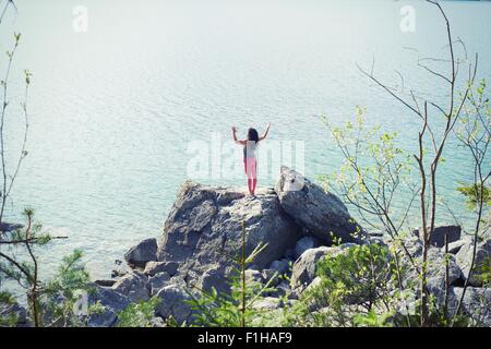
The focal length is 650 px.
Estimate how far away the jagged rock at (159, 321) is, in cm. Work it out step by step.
Edge pixels: (151, 323), (165, 323)
Physical size: about 29.2 cm
Size in pixels = 165 - 151 = 14 px
Distance from the camera = focal length * physical size / size in pixels = 650 * 29.2 / 14 = 1355.7 cm
